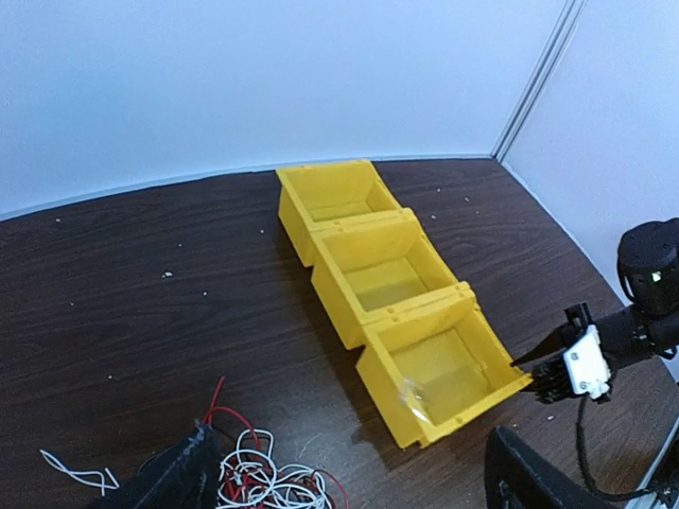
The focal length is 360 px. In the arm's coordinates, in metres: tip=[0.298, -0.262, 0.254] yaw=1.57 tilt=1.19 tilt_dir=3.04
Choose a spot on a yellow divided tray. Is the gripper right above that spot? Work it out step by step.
Yellow divided tray: pixel (324, 196)
Going straight down, the gripper lands at: (285, 505)
Error right in the picture ~ 0.009 m
Error up in the picture ~ 0.386 m
Picture right, in the arm's axes = (cos(yaw), sin(yaw)) = (cos(1.57), sin(1.57)) = (0.001, 1.000)
Picture up, in the arm's axes = (-sin(yaw), cos(yaw)) = (-1.000, 0.001)
Move = error right * picture right + error up * picture up = 0.009 * (0.001, 1.000) + 0.386 * (-1.000, 0.001) = (-0.386, 0.009) m
Goal = tip + move = (0.298, -0.262) + (-0.386, 0.009) = (-0.088, -0.253) m
Length of the move = sqrt((-0.386)**2 + 0.009**2) = 0.386 m
Lined up (within 0.02 m)? 0.386 >= 0.02, so no
